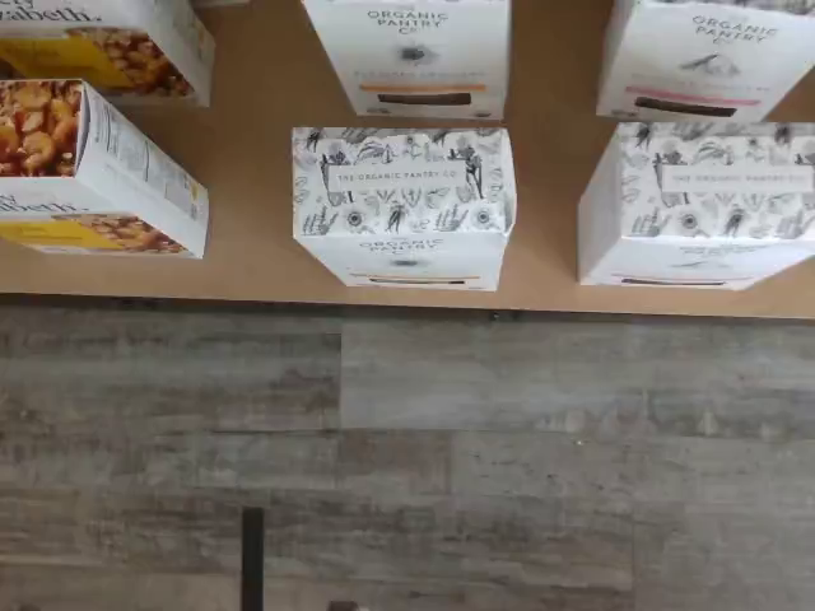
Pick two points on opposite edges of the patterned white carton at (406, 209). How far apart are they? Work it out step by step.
True span: about 12.2 cm
Endpoints: (294, 208), (514, 210)
Span in pixels = sqrt((514 - 294)^2 + (210 - 208)^2) = 220 px
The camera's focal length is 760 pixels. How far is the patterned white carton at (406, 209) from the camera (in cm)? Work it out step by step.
Depth = focal length * true span / span in pixels = 760 * 12.2 / 220 = 42.1 cm
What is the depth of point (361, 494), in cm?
65.7
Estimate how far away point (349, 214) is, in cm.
42.5
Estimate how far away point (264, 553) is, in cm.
65.7
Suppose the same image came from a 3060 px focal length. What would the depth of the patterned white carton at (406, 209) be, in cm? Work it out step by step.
Depth = focal length * true span / span in pixels = 3060 * 12.2 / 220 = 169.7 cm
